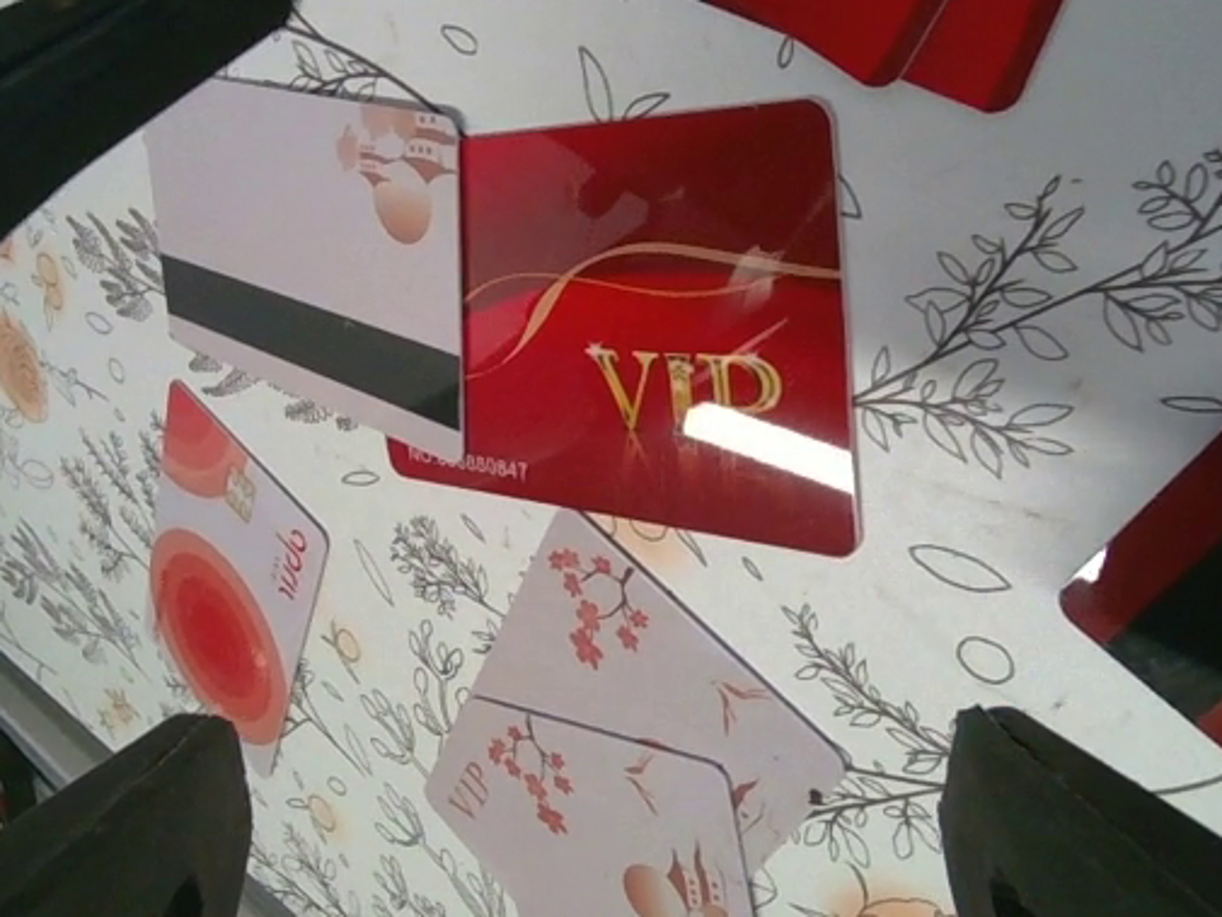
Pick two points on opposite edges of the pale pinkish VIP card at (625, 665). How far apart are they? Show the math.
Physical size ~ 5.5 cm
Edge pixels: (517, 597), (824, 790)
Apparent size = sqrt((824 - 517)**2 + (790 - 597)**2) = 363 px
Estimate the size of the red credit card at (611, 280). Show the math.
Physical size ~ 5.4 cm
Edge pixels: (601, 123), (626, 517)
Apparent size = sqrt((626 - 601)**2 + (517 - 123)**2) = 395 px
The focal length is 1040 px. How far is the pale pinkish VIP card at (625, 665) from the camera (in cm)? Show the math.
Depth = focal length * physical size / apparent size = 1040 * 5.5 / 363 = 15.8 cm
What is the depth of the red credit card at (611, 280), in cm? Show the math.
Depth = focal length * physical size / apparent size = 1040 * 5.4 / 395 = 14.2 cm
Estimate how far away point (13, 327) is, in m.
0.27
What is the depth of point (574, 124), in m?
0.13
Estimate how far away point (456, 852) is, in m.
0.20
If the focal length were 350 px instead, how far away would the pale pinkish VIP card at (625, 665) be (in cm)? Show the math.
Depth = focal length * physical size / apparent size = 350 * 5.5 / 363 = 5.3 cm
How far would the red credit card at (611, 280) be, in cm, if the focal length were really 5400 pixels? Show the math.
Depth = focal length * physical size / apparent size = 5400 * 5.4 / 395 = 73.8 cm
